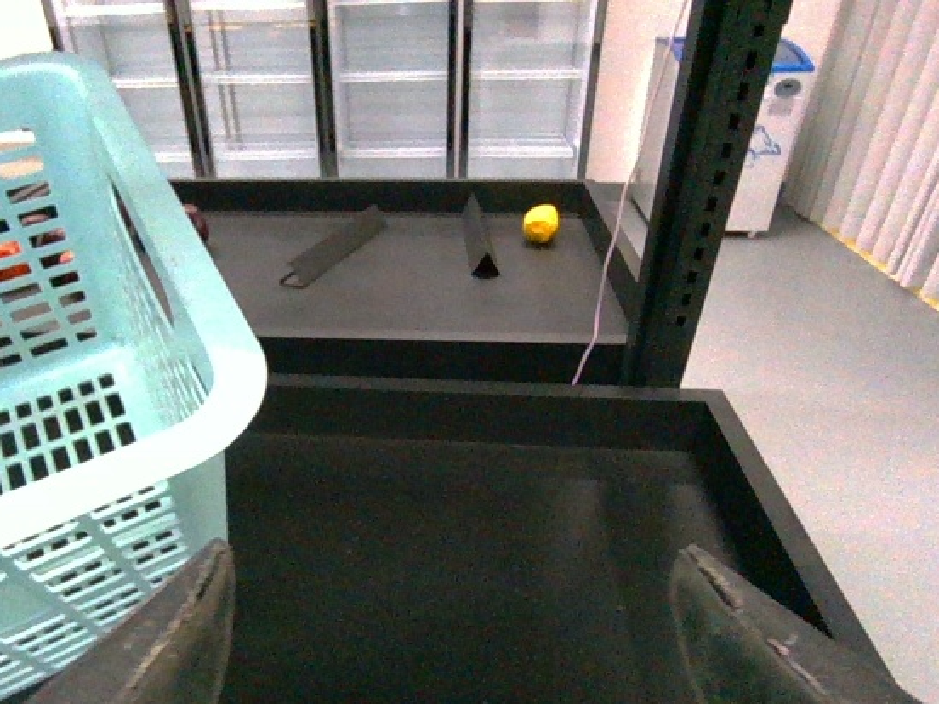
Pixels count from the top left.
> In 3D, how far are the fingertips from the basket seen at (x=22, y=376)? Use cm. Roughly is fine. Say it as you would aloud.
forty-two centimetres
